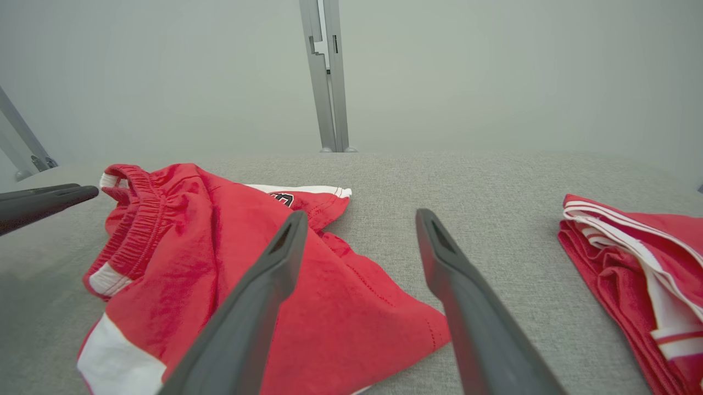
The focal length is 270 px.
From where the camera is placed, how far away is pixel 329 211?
0.779ft

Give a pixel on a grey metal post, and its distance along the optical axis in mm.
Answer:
(321, 77), 633 mm

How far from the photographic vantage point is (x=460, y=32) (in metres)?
0.546

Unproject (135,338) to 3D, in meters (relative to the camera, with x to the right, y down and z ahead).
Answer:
(-0.129, 0.086, 0.158)

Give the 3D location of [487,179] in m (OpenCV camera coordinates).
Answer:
(0.165, -0.020, 0.323)

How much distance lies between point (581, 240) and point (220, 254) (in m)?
0.284

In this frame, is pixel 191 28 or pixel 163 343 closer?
pixel 163 343

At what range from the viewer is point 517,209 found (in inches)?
10.64

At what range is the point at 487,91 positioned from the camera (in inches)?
23.73

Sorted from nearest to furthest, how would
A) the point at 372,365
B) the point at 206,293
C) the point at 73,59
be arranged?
the point at 372,365 → the point at 206,293 → the point at 73,59

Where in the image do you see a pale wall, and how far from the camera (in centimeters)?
[494,66], 57.2 centimeters

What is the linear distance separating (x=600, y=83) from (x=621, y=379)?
664 mm

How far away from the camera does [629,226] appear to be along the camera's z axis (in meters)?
0.199

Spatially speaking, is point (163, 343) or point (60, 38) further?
point (60, 38)

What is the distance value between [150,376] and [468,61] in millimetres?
685

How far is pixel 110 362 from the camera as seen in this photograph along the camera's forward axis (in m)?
0.155

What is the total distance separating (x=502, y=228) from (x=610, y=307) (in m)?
0.094

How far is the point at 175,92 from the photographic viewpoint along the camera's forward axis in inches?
27.52

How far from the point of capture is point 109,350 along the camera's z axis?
6.15 inches
